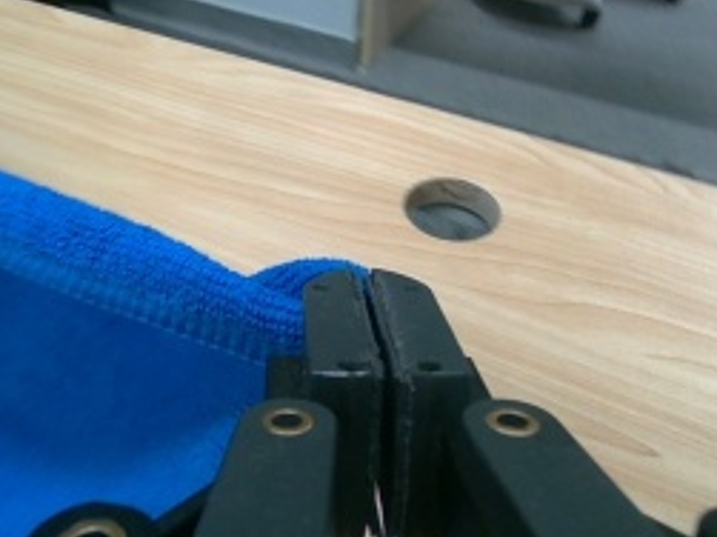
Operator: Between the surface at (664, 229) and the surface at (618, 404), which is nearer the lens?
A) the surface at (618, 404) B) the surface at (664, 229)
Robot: A
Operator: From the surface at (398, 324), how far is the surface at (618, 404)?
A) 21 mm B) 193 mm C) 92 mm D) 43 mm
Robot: B
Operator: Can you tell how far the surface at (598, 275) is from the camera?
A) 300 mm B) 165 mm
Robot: A
